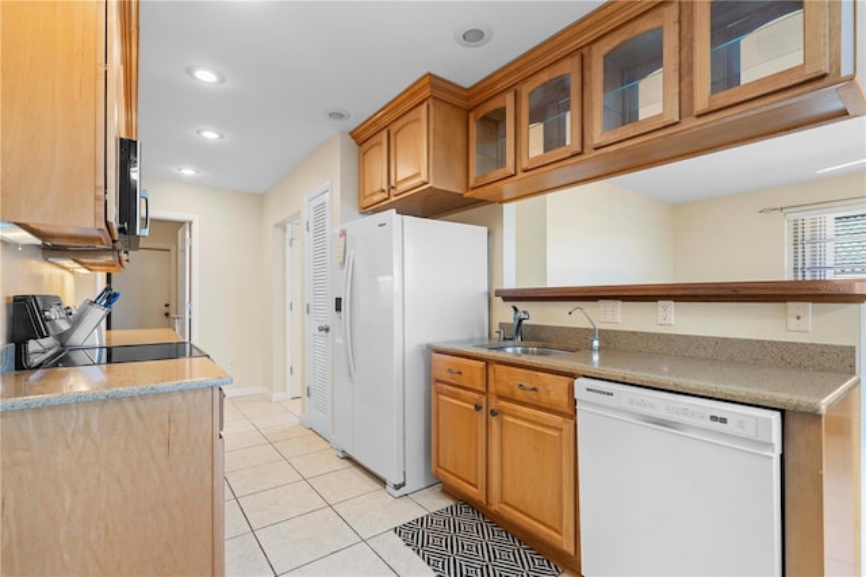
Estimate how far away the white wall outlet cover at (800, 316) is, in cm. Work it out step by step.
Opposite edges: (798, 302), (798, 332)
Actual span: about 11.2 cm
Span in pixels = 332 - 302 = 30 px
Focal length: about 410 px
Depth = focal length * actual span / span in pixels = 410 * 11.2 / 30 = 153.1 cm
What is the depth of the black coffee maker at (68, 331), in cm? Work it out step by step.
Opposite edges: (11, 300), (116, 300)
Actual span: about 41.0 cm
Span in pixels = 116 - 11 = 105 px
Depth = focal length * actual span / span in pixels = 410 * 41.0 / 105 = 160.1 cm
